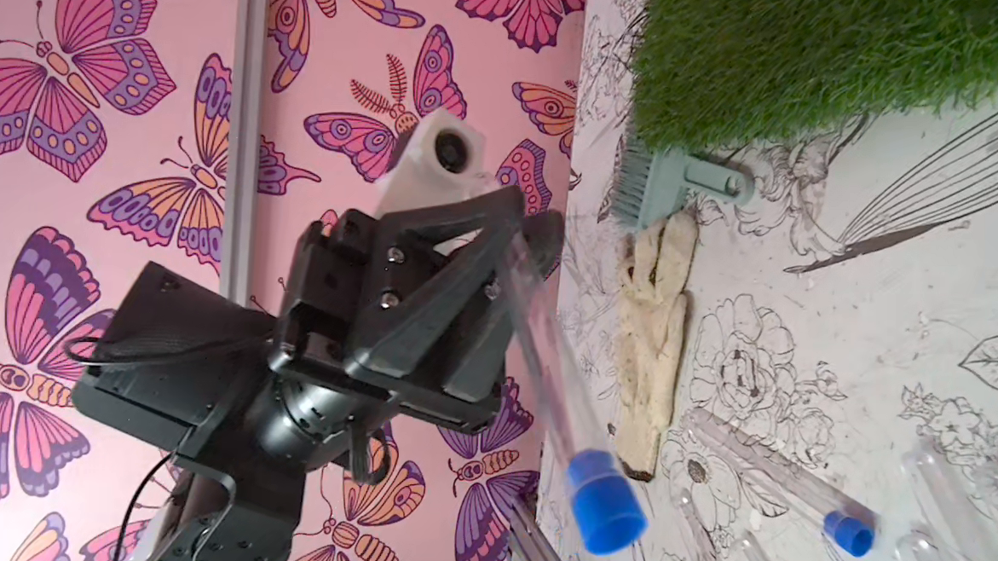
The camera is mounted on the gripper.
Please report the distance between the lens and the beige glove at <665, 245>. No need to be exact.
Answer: Its depth is about 47 centimeters.
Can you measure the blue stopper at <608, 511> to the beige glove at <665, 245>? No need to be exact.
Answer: 36 centimeters or so.
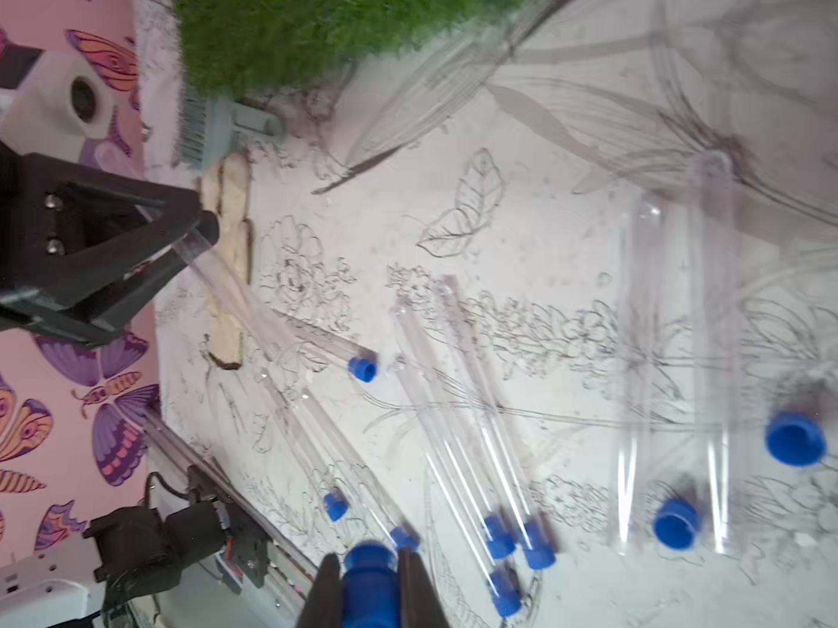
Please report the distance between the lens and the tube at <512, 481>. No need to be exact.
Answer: Its depth is about 24 centimeters.
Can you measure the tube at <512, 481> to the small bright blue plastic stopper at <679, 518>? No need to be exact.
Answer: 8 centimeters or so.
